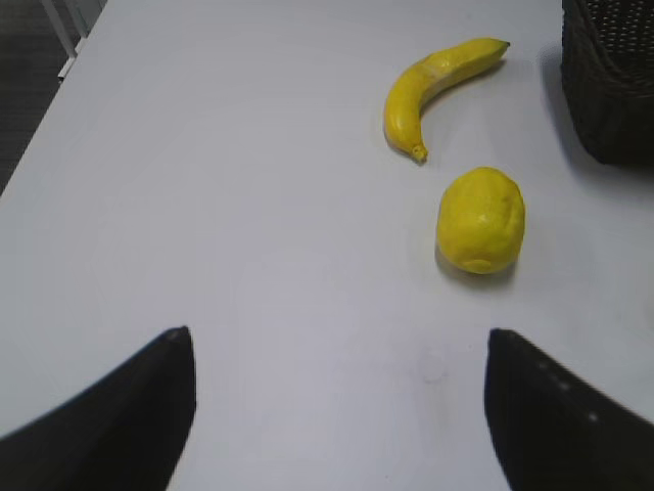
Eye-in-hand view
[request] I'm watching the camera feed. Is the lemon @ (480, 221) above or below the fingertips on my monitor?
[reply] above
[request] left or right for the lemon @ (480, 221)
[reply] right
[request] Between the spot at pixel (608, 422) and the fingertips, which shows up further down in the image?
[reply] the spot at pixel (608, 422)
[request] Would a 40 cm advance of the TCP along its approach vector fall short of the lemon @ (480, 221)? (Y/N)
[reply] N
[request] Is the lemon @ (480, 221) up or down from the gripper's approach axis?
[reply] down
